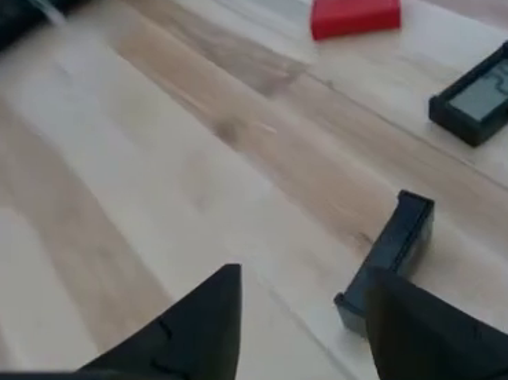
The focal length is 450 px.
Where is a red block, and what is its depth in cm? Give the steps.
Position in the image: (351, 11)
Endpoints: (312, 17), (399, 4)
Span in pixels = sqrt((399 - 312)^2 + (17 - 4)^2) = 88 px
True span ≈ 6.0 cm
Distance from the camera = focal length * true span / span in pixels = 450 * 6.0 / 88 = 30.7 cm
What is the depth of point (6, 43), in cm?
45.0
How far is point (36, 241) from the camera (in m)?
0.298
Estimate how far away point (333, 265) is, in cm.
23.0
